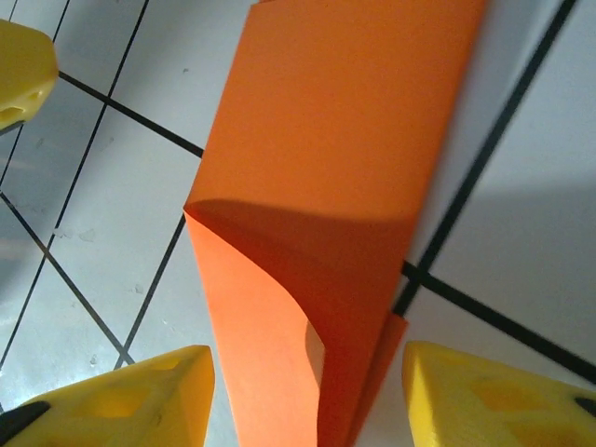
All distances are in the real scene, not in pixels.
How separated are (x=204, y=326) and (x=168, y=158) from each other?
0.08 m

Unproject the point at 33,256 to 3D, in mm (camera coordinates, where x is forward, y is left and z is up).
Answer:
(233, 169, -19)

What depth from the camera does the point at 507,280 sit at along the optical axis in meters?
0.09

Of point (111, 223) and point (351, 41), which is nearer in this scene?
point (351, 41)

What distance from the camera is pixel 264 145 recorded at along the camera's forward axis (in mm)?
143

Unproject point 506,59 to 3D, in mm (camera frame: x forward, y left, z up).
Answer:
(102, -58, 47)

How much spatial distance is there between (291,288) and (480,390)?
6.7 cm

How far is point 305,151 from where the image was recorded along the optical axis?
5.19 inches

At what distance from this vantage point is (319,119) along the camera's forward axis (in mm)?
130

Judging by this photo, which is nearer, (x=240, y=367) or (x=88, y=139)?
(x=240, y=367)

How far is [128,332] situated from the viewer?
0.17 metres

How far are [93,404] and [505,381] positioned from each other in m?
0.08

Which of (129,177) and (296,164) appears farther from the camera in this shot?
(129,177)

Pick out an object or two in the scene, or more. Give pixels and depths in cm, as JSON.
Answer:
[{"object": "paper", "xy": [345, 140], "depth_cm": 12.4}]

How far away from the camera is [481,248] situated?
99 millimetres

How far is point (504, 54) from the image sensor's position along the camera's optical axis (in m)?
0.10

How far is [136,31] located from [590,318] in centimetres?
24.1

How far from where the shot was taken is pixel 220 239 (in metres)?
0.14
